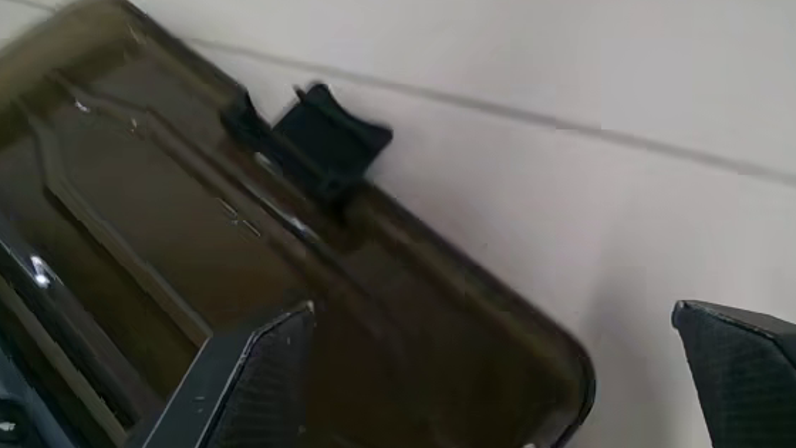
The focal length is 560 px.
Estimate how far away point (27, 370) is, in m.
0.138
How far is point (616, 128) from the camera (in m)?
0.160
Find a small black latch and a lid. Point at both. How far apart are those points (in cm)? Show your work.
Small black latch: at (323, 147), depth ≈ 15.9 cm
Lid: at (111, 280), depth ≈ 15.2 cm
Difference in the image plane ≈ 6.8 cm
Depth difference = 15.9 − 15.2 = 0.7 cm
Total distance = √(difference in the image plane² + depth difference²) = √(6.8² + 0.7²) = 6.8 cm
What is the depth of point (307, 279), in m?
0.146
